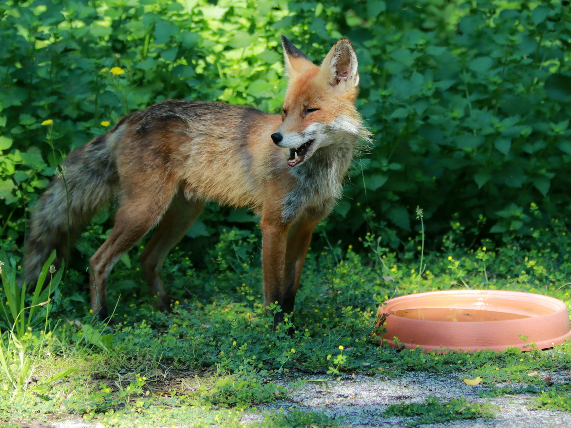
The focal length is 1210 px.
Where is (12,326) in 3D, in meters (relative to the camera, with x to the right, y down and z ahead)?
(-1.58, 0.65, 7.01)

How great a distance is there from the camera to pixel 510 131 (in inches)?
447

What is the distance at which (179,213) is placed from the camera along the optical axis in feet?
33.1

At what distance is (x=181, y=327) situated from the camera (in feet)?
28.9

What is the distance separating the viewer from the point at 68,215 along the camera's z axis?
844cm

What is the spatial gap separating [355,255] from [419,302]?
2464mm

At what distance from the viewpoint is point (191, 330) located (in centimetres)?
839

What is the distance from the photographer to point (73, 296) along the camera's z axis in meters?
8.97

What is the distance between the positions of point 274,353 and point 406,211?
15.9 feet

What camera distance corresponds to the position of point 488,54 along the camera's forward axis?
13.1 metres

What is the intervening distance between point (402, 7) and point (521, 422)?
8.87 m

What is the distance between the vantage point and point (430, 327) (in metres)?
7.61

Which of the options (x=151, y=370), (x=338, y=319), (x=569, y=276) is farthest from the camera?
(x=569, y=276)

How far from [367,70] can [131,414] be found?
26.0 ft

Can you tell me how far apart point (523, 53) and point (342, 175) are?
432cm

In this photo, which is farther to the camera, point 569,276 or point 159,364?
point 569,276

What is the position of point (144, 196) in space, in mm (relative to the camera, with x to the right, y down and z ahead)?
(-1046, -131, 8997)

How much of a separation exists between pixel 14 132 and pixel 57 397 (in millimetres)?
4578

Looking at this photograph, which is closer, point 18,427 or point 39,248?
point 18,427

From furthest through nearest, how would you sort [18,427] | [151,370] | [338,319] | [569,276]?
[569,276] > [338,319] > [151,370] > [18,427]

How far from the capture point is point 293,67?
331 inches

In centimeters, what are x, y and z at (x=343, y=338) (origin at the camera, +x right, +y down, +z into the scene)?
(38, 83, 806)

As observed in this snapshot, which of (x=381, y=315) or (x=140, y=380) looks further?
(x=381, y=315)
